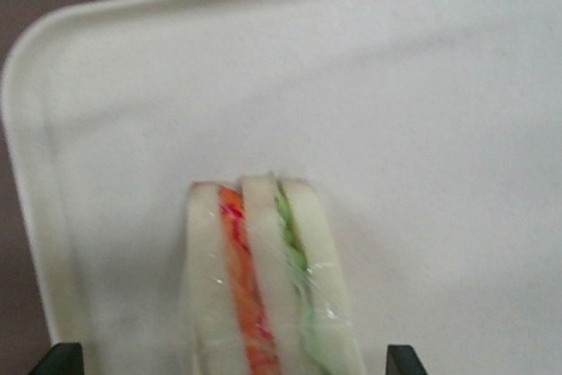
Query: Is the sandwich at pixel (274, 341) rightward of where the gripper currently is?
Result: yes
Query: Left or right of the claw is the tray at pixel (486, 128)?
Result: right
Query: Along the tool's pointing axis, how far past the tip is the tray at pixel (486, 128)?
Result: 4.5 centimetres
